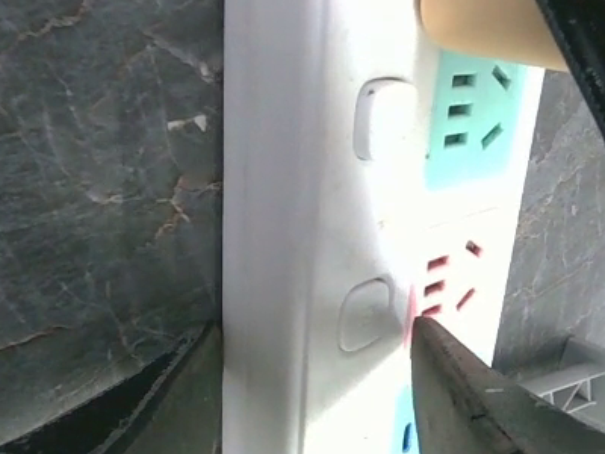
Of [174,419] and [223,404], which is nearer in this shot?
[174,419]

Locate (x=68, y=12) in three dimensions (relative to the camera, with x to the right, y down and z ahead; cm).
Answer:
(-3.9, -3.5, 11.1)

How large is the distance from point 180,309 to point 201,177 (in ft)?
0.10

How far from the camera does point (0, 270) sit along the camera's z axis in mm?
115

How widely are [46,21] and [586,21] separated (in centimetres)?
8.3

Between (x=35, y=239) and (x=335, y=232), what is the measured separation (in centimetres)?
5.4

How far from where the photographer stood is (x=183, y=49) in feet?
0.41

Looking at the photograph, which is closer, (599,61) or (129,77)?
(599,61)

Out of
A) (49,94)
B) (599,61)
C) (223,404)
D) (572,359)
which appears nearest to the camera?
(599,61)

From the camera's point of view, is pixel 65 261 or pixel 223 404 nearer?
pixel 65 261

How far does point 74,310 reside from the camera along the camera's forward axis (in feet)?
0.42

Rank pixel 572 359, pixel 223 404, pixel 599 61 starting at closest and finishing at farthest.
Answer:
pixel 599 61, pixel 223 404, pixel 572 359

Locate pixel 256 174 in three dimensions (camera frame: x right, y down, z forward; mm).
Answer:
(-9, -10, 127)

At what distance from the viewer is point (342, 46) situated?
0.370 ft

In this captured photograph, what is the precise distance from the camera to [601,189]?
0.28 meters

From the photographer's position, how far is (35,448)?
0.258 ft

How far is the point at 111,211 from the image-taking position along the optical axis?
126mm

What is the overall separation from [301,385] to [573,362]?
0.21 m

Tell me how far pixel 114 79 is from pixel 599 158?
21.6 centimetres

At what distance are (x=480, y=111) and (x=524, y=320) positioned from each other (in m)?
0.15

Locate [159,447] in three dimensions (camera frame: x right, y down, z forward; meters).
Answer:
(-0.020, 0.032, 0.093)

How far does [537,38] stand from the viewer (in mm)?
108

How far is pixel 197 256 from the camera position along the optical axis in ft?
0.47
